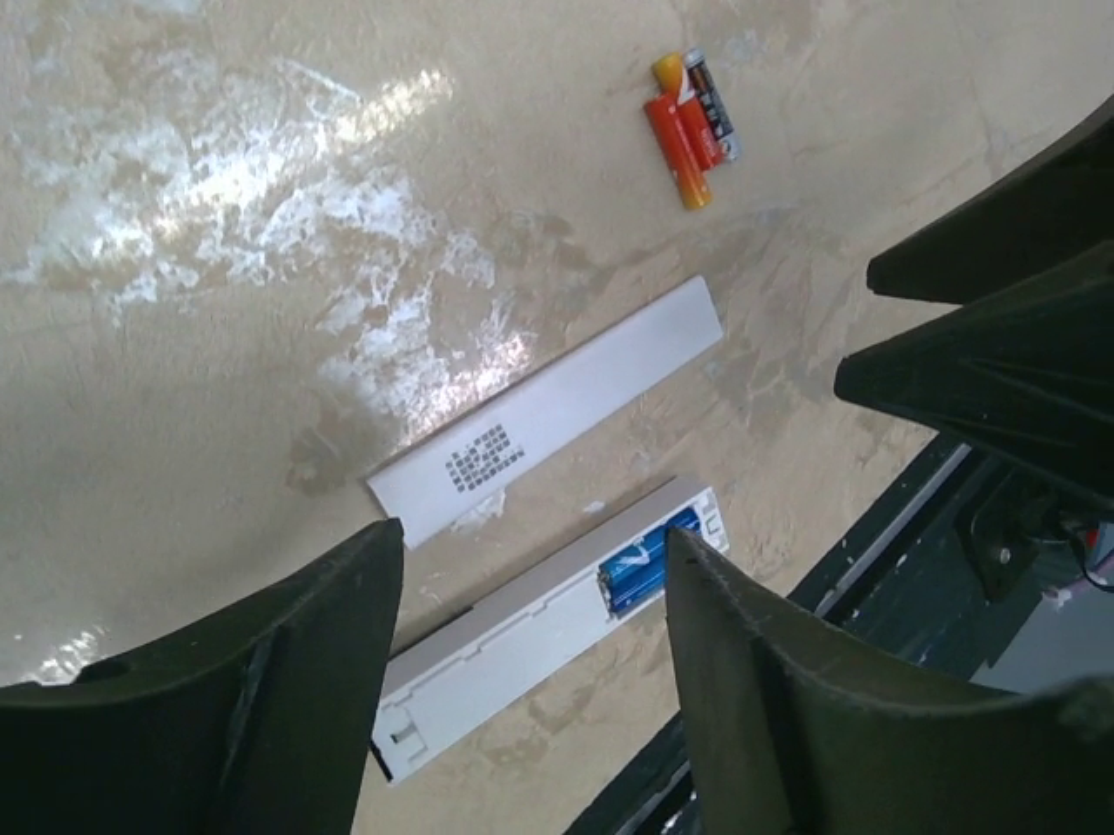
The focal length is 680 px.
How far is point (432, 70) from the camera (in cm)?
21.0
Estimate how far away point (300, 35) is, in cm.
19.0
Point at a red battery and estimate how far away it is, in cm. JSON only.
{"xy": [664, 113], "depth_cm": 24.5}
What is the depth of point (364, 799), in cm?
23.1
